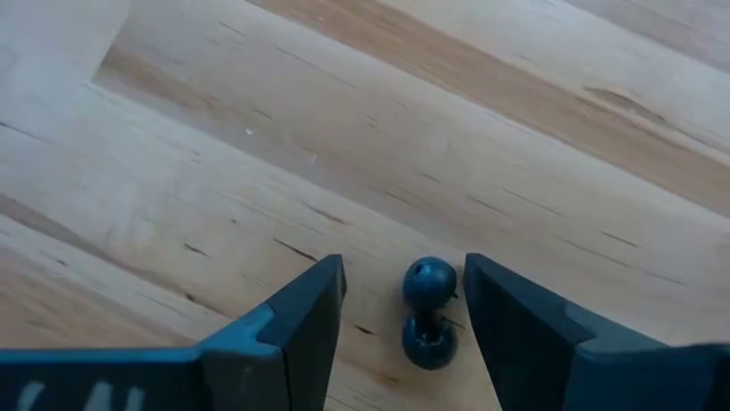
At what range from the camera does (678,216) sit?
115 millimetres

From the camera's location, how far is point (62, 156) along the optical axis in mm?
112

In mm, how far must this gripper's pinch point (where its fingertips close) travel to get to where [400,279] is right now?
4

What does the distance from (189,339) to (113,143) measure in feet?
0.210

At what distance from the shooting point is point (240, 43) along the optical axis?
0.118 m

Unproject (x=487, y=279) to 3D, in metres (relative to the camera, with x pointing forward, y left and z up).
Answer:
(0.088, -0.027, -0.017)

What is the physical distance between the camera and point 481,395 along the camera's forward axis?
10.9cm

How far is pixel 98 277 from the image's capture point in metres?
0.109

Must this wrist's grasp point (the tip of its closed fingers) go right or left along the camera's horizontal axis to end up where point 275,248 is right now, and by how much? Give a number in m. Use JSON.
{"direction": "left", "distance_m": 0.039}

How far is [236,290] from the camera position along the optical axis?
4.30 inches

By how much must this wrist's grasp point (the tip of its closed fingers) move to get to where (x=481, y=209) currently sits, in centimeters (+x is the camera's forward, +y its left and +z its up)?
(0.4, -2.3, 1.8)

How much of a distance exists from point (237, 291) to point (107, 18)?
0.097m

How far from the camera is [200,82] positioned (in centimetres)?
11.7

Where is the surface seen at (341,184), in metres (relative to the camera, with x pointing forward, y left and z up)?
(0.113, 0.009, 0.007)

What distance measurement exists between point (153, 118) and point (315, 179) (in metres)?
0.054

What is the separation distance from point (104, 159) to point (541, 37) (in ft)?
0.467

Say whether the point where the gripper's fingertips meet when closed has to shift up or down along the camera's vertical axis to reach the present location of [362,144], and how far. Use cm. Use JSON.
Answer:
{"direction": "up", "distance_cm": 3.8}

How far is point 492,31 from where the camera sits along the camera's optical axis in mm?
119

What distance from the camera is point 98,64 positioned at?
0.379ft

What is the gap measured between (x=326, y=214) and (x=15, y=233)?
0.093 metres

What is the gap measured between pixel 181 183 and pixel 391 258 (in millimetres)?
67

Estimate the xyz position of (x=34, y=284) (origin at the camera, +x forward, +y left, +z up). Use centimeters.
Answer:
(10.8, 9.9, -2.3)
